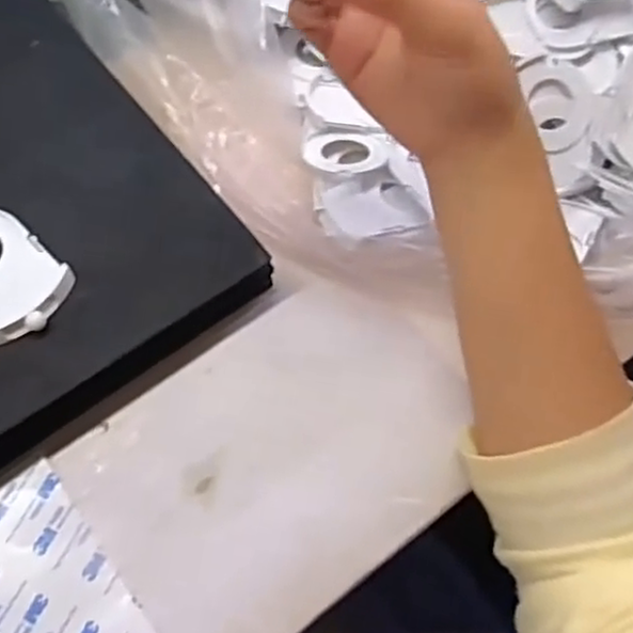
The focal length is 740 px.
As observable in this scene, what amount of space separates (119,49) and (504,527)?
0.364 metres

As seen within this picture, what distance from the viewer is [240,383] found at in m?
0.403

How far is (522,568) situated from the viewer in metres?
0.389

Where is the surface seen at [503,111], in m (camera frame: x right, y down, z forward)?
(0.081, -0.091, 0.330)

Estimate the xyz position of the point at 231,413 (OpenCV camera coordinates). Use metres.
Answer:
(-0.047, 0.051, 0.396)

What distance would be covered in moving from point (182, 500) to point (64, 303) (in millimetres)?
117

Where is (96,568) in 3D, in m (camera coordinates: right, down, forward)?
(-0.108, 0.121, 0.355)

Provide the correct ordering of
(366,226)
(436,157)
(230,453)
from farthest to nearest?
(366,226), (230,453), (436,157)

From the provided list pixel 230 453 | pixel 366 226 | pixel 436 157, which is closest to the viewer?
pixel 436 157

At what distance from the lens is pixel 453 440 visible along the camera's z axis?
0.397 meters

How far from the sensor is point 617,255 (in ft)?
1.385

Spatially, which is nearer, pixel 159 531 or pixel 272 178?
pixel 159 531

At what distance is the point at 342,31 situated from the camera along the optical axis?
32.3 cm

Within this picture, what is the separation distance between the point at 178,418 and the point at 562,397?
0.639ft

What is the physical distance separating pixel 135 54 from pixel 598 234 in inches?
11.76

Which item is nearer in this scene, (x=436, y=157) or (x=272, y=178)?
(x=436, y=157)

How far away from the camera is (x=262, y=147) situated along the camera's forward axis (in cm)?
45.5

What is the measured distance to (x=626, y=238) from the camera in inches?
16.35

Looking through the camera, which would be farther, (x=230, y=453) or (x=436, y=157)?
(x=230, y=453)

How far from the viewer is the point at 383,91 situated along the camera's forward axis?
0.337 metres

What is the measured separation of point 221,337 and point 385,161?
0.146 m

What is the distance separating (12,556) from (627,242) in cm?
35.7

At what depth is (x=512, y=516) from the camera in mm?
389
